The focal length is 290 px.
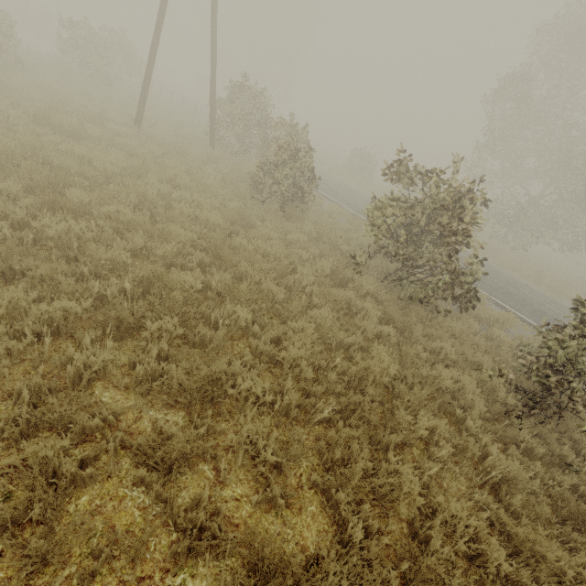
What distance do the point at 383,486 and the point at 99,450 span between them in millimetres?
2901

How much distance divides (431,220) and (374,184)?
82.3ft

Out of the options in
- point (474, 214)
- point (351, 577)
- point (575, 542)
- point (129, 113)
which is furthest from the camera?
point (129, 113)

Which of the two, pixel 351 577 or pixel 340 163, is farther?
pixel 340 163

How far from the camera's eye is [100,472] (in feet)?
8.87

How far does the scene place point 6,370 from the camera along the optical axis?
2.57 metres

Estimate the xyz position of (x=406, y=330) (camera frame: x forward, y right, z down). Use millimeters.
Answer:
(6574, 2537, 832)

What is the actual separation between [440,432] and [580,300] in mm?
3490

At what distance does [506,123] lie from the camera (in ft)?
69.6

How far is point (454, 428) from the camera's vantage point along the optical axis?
4738 mm

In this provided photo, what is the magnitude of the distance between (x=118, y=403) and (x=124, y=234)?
4.02m

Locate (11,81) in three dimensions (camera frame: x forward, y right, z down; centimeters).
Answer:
(1141, -1096, -825)

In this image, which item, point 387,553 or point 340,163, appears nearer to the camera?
point 387,553

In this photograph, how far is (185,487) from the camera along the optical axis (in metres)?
2.84

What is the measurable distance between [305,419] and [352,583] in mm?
1690

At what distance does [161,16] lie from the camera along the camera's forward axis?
1098 cm

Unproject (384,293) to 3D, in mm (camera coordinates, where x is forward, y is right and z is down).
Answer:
(7422, 2308, 12)

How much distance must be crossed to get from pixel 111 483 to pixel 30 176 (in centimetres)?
629

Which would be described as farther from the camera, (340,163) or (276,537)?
(340,163)

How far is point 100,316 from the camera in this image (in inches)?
139

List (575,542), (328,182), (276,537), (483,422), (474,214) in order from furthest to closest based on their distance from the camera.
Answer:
(328,182) > (474,214) > (483,422) > (575,542) > (276,537)

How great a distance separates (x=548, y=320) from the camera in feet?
35.6

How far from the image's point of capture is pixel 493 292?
453 inches
